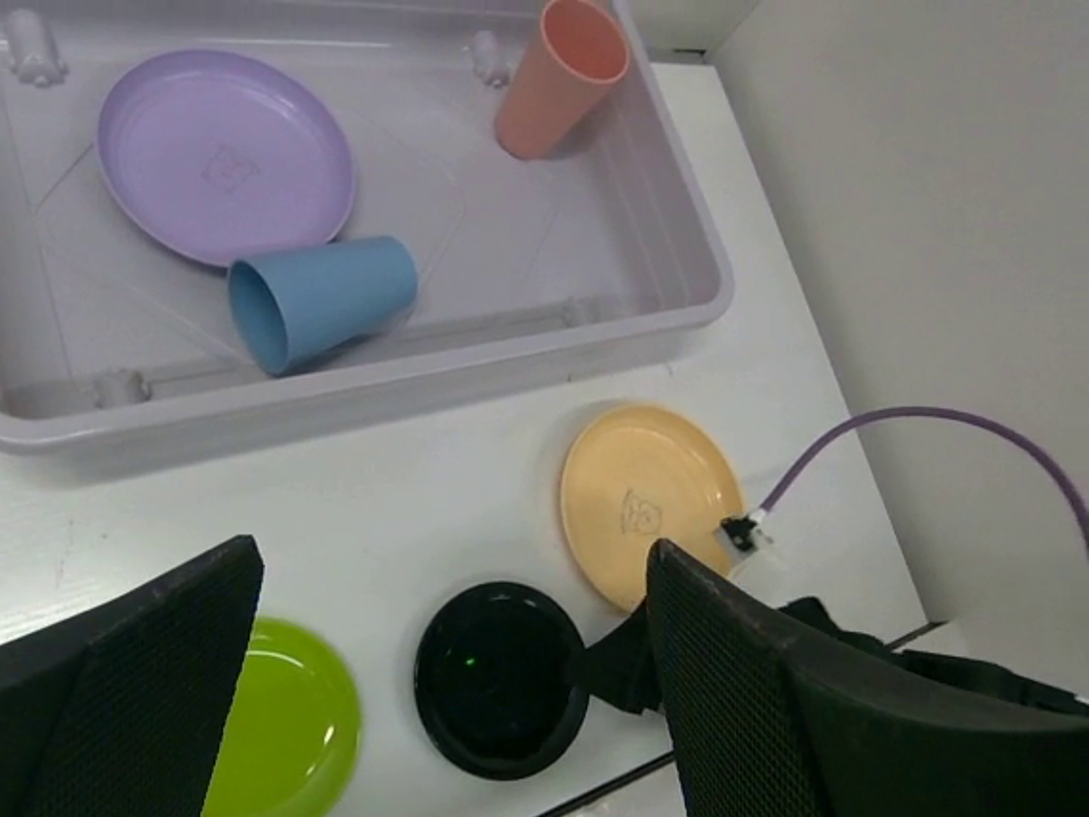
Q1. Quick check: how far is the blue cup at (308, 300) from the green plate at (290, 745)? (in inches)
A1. About 12.3 in apart.

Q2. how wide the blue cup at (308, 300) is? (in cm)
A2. Approximately 7.0 cm.

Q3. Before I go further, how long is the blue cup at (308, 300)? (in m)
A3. My estimate is 0.145 m.

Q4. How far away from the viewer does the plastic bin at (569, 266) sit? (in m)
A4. It's about 0.732 m away.

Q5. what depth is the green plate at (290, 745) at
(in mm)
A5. Its depth is about 519 mm.

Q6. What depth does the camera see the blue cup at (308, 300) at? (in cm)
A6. About 53.0 cm from the camera.

